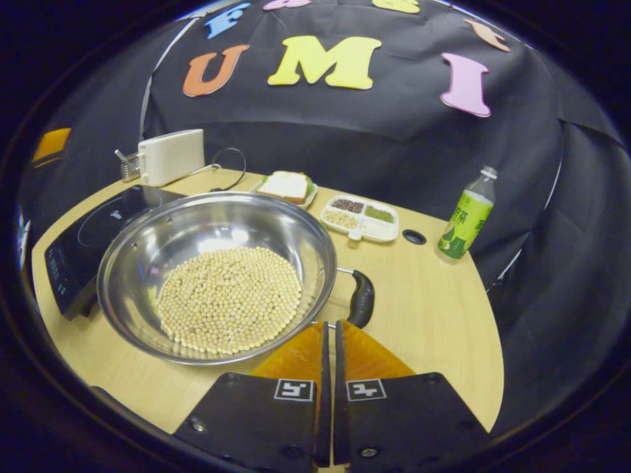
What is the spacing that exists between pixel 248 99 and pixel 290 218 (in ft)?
2.19

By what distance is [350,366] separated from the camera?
0.08m

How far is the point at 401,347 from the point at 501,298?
748 mm

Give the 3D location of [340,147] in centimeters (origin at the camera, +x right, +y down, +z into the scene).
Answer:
(7.8, -32.7, 62.7)

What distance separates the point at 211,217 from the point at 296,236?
0.13 m

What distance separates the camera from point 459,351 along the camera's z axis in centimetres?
18.3

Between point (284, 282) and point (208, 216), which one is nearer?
point (284, 282)

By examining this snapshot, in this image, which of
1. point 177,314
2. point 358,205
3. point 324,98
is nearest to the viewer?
point 177,314

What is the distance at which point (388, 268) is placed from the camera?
0.32 meters

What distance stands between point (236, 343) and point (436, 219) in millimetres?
565

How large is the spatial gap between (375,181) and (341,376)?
669 millimetres

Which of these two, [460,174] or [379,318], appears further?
[460,174]

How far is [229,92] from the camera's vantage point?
0.58 meters

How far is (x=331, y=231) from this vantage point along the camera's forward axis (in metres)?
0.40

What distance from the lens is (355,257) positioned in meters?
0.34

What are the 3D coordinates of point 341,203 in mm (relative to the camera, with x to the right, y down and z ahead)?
(61, -89, 493)

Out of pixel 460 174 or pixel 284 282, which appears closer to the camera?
pixel 284 282

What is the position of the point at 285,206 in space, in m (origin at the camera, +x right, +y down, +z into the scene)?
(-0.040, -0.045, 0.278)

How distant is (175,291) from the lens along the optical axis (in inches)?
8.01

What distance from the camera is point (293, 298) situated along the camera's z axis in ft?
0.70

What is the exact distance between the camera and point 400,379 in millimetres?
62

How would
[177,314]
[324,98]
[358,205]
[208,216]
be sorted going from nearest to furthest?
[177,314] → [208,216] → [358,205] → [324,98]

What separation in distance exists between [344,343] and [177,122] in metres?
1.03
